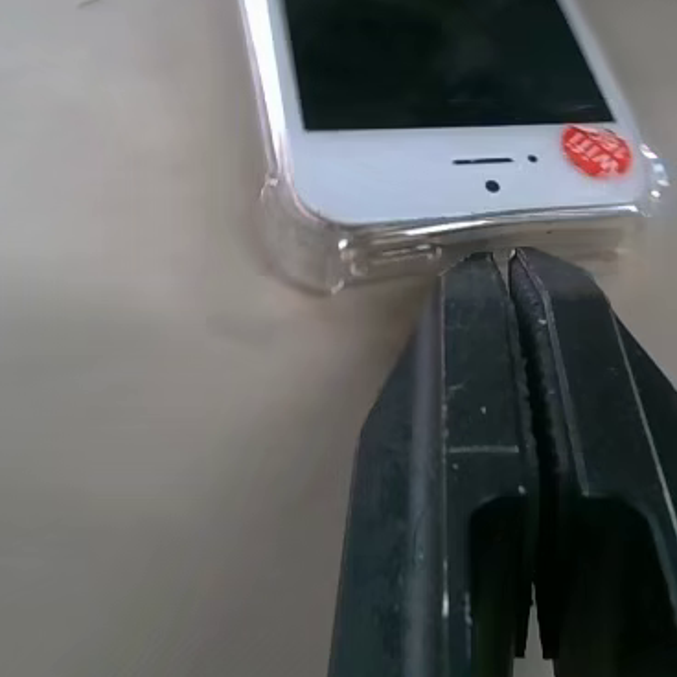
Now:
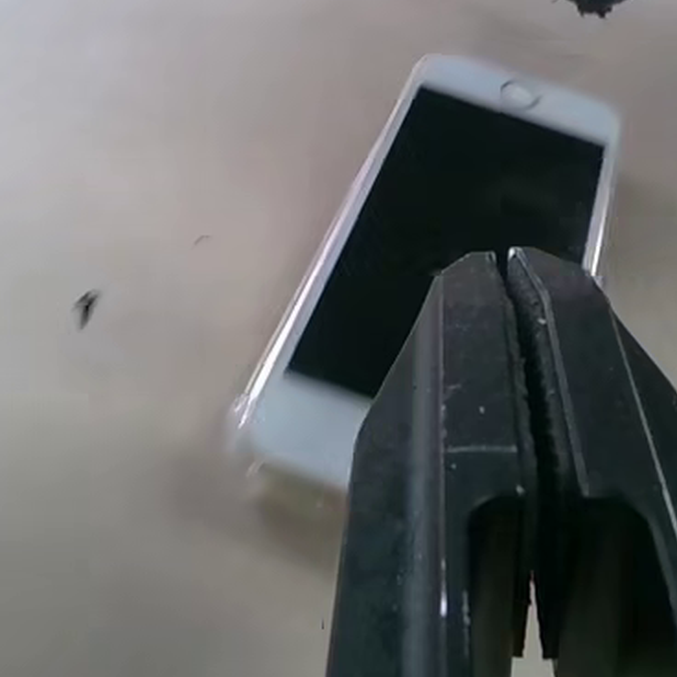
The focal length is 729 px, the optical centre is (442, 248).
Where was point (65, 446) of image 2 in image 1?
out of view
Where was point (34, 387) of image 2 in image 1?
out of view
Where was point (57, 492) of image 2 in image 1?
out of view
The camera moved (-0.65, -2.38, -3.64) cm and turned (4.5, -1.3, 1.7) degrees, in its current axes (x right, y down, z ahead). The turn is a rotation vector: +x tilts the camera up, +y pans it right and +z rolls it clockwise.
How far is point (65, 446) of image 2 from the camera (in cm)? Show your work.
Match in image 1: out of view, so can't triangulate
Depth by eye ≈ 12.6 cm
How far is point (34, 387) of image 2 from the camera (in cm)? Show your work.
Match in image 1: out of view, so can't triangulate
Depth by eye ≈ 13.2 cm
